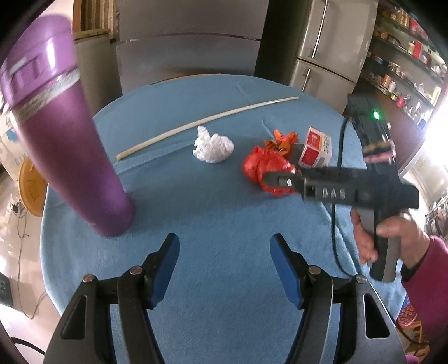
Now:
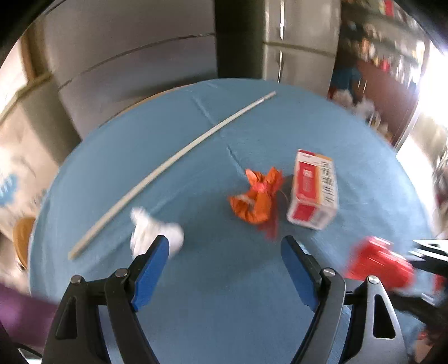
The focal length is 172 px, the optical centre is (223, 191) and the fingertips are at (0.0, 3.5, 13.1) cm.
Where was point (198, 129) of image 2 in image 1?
[238, 103]
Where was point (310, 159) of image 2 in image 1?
[317, 132]
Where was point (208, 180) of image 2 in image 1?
[247, 131]
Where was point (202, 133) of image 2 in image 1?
[241, 106]
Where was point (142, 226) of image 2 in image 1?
[205, 138]
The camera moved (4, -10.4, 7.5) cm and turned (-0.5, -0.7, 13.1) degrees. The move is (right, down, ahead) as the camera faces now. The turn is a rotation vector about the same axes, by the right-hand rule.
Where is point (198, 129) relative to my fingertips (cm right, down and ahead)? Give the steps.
Match in image 1: (238, 103)
Lens distortion: too large to triangulate
Depth ≈ 28.8 cm
Right of the camera ≈ -4.4 cm
Down from the camera ≈ -11.0 cm
From the fingertips = (right, down, depth) - fingertips = (-4.4, -11.0, 28.8) - (0.0, 3.5, 13.1) = (-4.4, -14.5, 15.7) cm
Between the fingers? no
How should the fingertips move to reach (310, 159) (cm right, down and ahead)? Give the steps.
Match in image 1: (317, 132)
Lens distortion: too large to triangulate
Depth ≈ 17.7 cm
Right of the camera ≈ 10.0 cm
Down from the camera ≈ -3.7 cm
From the fingertips = (right, down, depth) - fingertips = (10.0, -3.7, 17.7) - (0.0, 3.5, 13.1) = (10.0, -7.2, 4.6) cm
Between the fingers? no
